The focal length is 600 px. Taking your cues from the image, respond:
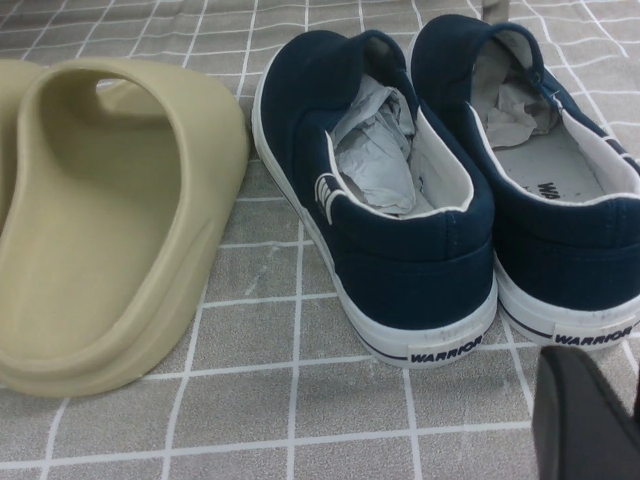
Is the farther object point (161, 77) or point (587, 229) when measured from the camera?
point (161, 77)

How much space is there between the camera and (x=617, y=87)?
0.414 m

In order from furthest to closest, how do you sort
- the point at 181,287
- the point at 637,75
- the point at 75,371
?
the point at 637,75 → the point at 181,287 → the point at 75,371

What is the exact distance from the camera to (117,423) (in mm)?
263

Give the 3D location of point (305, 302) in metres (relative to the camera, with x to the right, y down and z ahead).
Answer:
(-0.007, 0.031, 0.302)

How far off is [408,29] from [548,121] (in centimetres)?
23.7

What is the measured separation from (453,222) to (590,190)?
8.9 cm

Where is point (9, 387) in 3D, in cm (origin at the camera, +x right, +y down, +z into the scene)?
(-13.4, 6.4, 27.0)

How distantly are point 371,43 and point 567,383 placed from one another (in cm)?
24.9

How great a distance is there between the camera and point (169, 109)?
1.058 ft

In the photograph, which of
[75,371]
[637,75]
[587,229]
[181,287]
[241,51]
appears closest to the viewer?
[587,229]

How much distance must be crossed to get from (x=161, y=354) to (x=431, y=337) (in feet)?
0.407

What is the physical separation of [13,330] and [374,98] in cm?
20.4

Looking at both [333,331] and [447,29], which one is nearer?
[333,331]

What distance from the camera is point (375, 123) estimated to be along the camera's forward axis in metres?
0.326

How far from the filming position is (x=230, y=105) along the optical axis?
391 millimetres

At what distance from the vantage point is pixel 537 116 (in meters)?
0.316

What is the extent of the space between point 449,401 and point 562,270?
0.235 feet

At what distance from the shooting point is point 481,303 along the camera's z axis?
0.250 metres

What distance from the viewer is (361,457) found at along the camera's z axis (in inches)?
9.38

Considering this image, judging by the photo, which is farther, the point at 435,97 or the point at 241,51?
the point at 241,51

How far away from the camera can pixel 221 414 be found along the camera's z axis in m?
0.260

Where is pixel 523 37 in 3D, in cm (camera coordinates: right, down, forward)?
(10.3, -10.2, 30.1)
